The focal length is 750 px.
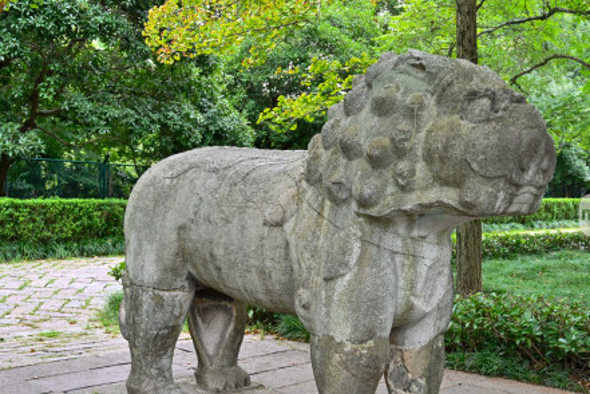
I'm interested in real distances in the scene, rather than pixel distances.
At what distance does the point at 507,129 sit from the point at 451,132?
8.1 inches

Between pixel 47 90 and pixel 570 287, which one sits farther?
pixel 47 90

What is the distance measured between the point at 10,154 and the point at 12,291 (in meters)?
4.06

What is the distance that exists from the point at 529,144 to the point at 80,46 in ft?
41.9

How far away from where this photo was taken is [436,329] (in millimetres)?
3349

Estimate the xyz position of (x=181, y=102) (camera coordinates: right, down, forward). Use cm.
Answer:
(-214, -178, 1445)

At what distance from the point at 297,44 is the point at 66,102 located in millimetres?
5297

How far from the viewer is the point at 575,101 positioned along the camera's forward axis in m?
12.0

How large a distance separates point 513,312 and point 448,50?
437 centimetres

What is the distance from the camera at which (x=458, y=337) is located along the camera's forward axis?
5.34 metres

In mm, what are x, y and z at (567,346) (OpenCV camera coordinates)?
(1752, 958, 4721)

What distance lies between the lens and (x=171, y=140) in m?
14.9

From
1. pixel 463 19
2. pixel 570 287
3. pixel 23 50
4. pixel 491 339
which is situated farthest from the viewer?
pixel 23 50

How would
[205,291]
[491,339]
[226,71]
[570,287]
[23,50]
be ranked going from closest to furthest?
[205,291] < [491,339] < [570,287] < [23,50] < [226,71]

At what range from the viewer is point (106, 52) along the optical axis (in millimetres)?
14455

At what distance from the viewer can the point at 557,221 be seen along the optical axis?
1863 cm

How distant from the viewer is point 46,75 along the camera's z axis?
14.0 metres

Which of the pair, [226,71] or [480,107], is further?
[226,71]

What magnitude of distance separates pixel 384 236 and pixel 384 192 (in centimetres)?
22

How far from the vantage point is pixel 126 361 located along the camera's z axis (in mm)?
5465

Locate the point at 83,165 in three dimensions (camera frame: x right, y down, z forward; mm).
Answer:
(-4258, -628, 15546)

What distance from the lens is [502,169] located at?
8.96 feet

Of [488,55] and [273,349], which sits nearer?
[273,349]
